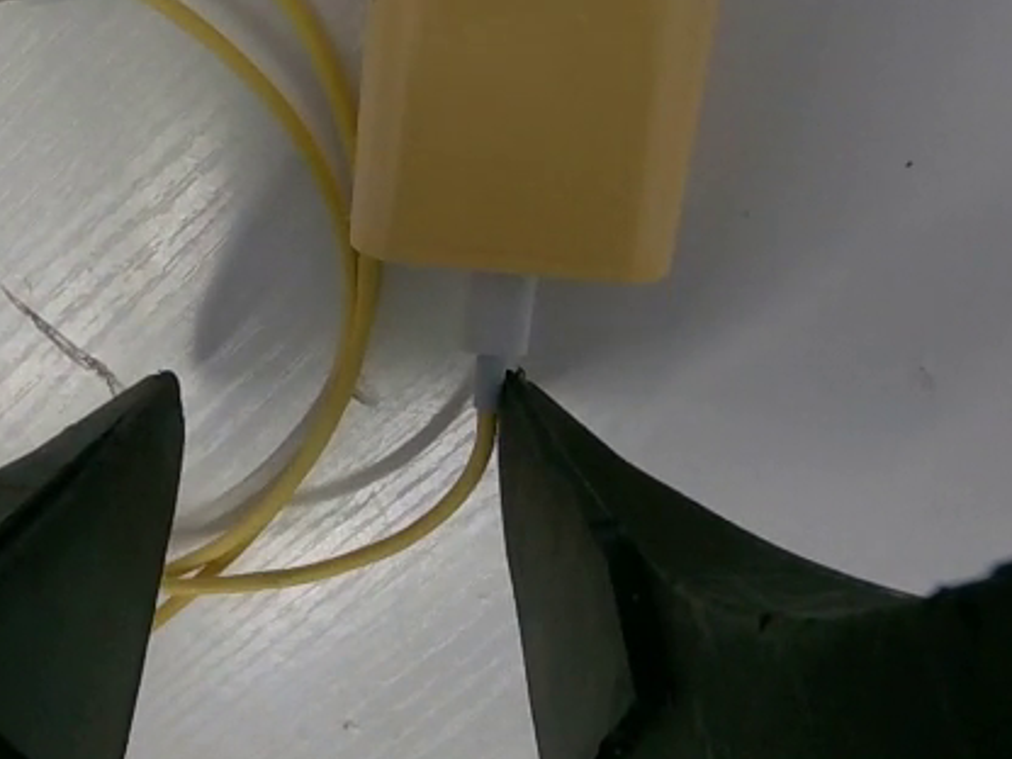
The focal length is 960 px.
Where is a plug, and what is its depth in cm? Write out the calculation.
Pixel: (536, 54)
Edge pixels: (370, 11), (708, 50)
Span in pixels = sqrt((708 - 370)^2 + (50 - 11)^2) = 340 px
Physical span ≈ 4.0 cm
Depth = focal length * physical span / span in pixels = 960 * 4.0 / 340 = 11.3 cm
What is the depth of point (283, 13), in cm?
13.5
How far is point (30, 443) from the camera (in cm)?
16.5
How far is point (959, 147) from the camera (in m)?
0.135
